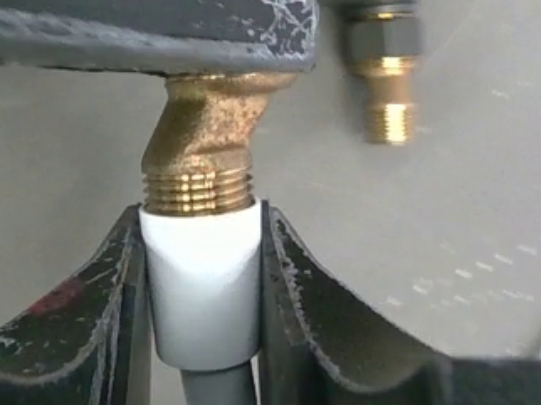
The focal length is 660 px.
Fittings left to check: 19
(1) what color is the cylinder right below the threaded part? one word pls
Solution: White
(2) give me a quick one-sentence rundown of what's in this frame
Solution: Dark gripper jaws are closed around a white cylindrical piece at the end of a brass threaded fitting, with a second brass threaded fitting in the background against a grey surface.
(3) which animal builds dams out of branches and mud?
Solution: the beaver
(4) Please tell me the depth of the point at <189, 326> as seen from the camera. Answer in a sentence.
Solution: The camera is 85 mm from the point at <189, 326>.
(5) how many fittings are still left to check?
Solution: 19 fittings
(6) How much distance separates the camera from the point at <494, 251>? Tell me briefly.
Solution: Around 301 mm.
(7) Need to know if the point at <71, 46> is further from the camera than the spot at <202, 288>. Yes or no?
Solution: no
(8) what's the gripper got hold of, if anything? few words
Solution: a white cylindrical piece
